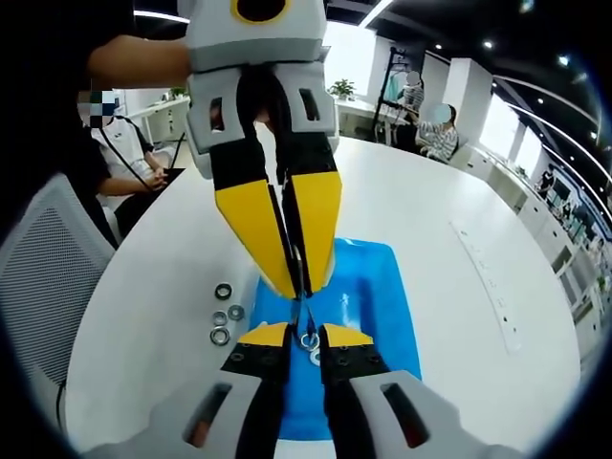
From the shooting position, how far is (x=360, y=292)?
0.684 feet

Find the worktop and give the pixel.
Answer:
[430,220]

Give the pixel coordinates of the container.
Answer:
(373, 288)

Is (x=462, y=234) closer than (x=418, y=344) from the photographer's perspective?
No

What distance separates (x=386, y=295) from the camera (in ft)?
0.574

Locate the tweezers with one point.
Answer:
[303,310]

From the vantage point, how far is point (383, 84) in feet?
4.356

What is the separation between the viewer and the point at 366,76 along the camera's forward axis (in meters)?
2.914

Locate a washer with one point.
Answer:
(308, 340)

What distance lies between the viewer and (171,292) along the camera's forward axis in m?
0.177

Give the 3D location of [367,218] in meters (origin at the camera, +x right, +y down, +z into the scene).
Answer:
(0.097, -0.026, 0.315)

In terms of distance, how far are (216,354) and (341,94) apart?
3.192 metres

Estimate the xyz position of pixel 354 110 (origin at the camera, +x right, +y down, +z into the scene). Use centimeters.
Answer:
(49.4, -129.4, 178.8)

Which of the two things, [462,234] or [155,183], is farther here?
[155,183]

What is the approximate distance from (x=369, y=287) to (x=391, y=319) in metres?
0.055

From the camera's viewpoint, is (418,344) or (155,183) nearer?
(418,344)

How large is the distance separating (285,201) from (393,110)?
2.331 meters

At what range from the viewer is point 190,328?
6.06 inches

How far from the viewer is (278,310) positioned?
0.184 m

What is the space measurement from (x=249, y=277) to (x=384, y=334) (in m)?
0.149

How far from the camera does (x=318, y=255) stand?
0.077 m
